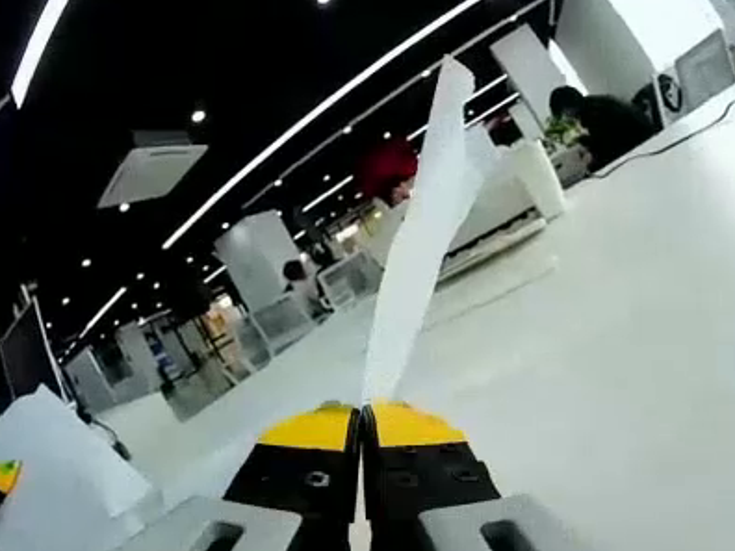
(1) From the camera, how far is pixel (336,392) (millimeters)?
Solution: It's about 466 mm away.
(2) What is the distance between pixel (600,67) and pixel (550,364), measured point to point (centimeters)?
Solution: They're about 589.1 cm apart.
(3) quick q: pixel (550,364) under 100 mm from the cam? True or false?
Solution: false
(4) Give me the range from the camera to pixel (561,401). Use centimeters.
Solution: Roughly 20.0 cm.
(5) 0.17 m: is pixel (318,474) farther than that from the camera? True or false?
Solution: false
